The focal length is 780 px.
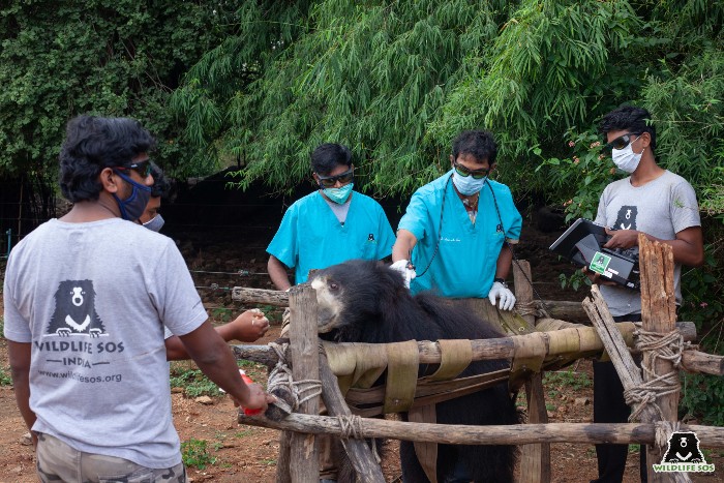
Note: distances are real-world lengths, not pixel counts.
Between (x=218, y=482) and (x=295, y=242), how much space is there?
5.81 ft

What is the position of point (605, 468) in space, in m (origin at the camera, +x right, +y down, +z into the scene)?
(1.31, 1.21, 4.19)

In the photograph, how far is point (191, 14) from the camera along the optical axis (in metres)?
9.77

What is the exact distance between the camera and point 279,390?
2.96 m

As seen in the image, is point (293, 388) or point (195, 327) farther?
point (293, 388)

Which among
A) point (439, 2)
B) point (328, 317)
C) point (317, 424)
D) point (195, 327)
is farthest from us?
point (439, 2)

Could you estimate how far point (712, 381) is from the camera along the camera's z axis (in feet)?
17.5

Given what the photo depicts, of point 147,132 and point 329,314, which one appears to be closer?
point 147,132

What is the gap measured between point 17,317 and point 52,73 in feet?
26.7

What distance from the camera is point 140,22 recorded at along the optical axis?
9.63 meters

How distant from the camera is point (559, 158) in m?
5.45

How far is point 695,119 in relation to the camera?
457cm

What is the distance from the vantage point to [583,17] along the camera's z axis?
5.05m

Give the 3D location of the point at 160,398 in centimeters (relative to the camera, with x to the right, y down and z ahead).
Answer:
(-58, 45, 225)

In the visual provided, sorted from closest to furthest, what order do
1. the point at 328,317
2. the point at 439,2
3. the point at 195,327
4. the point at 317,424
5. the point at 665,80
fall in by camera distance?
the point at 195,327 → the point at 317,424 → the point at 328,317 → the point at 665,80 → the point at 439,2

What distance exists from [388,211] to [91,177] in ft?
28.3

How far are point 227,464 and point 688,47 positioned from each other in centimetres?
419

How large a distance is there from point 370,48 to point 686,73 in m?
3.24

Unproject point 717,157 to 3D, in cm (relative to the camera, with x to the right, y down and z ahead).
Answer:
(204, -48, 449)

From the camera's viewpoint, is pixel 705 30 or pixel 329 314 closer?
pixel 329 314

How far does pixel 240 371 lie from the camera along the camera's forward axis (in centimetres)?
246

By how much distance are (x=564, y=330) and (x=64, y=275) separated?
7.57ft

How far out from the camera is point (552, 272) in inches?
420
